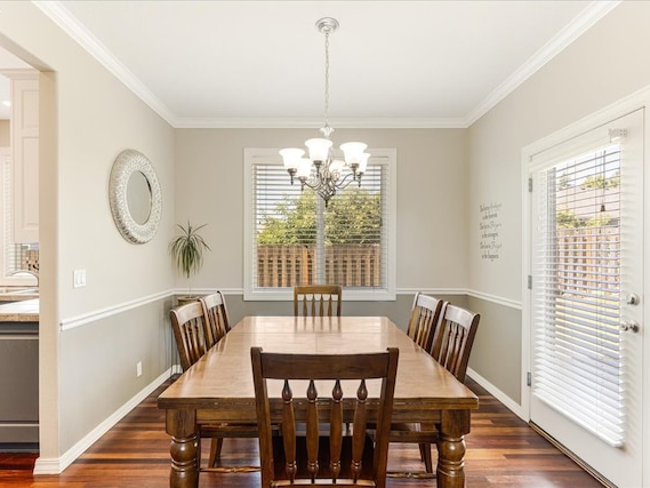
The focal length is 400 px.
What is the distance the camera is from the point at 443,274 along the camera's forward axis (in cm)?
441

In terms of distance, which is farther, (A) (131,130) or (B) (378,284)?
(B) (378,284)

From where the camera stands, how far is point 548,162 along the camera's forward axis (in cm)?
284

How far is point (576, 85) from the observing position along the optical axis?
2570 millimetres

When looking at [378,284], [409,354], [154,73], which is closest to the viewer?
[409,354]

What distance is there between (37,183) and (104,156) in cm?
48

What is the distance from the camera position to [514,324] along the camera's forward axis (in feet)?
10.9

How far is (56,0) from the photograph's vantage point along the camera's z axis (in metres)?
2.22

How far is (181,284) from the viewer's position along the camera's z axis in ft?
14.2

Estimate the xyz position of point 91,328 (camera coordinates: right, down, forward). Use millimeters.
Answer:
(-1596, 579, 2717)

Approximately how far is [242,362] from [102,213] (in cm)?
173

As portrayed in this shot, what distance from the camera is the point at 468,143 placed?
4380 mm

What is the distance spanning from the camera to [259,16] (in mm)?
2412

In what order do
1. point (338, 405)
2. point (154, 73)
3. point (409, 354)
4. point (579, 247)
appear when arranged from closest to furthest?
point (338, 405) < point (409, 354) < point (579, 247) < point (154, 73)

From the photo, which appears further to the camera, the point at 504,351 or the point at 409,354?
the point at 504,351

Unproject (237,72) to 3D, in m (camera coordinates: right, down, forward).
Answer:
(-0.70, -1.36, 3.18)

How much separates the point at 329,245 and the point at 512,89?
2.23 m

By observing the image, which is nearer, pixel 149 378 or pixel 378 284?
pixel 149 378

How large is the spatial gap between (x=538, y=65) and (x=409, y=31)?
1.09m

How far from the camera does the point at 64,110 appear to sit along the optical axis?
2422 millimetres

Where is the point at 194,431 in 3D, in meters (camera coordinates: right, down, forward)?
(-0.49, 0.70, 1.50)

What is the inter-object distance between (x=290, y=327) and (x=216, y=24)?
2028 mm

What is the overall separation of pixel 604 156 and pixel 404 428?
1855 mm
